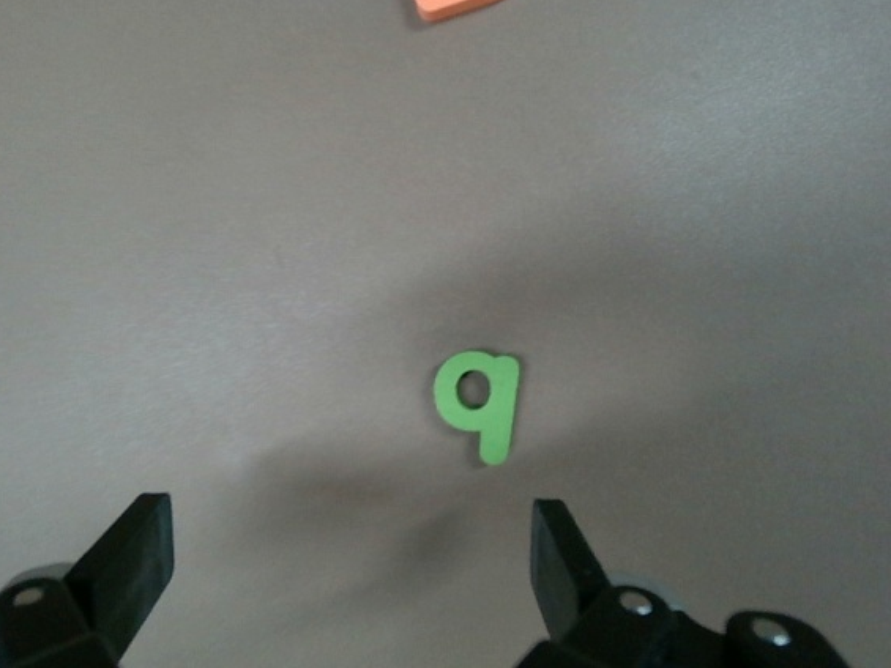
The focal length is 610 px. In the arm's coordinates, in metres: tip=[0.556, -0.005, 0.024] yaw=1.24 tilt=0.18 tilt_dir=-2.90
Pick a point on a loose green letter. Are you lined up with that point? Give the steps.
Loose green letter: pixel (478, 402)
Spot straight below the gripper: (366, 500)
Offset right in the picture: about 0.035 m
Offset up in the picture: about 0.030 m
Picture right, in the arm's axes = (cos(yaw), sin(yaw)) = (cos(1.24), sin(1.24)) = (0.325, 0.946)
Picture up, in the arm's axes = (-sin(yaw), cos(yaw)) = (-0.946, 0.325)
Move = offset right * picture right + offset up * picture up = 0.035 * (0.325, 0.946) + 0.030 * (-0.946, 0.325) = (-0.017, 0.043) m
Target = tip + move = (0.556, -0.005) + (-0.017, 0.043) = (0.539, 0.038) m
Length of the move = sqrt((-0.017)^2 + 0.043^2) = 0.046 m
Lined up (within 0.02 m)? 0.046 >= 0.02, so no
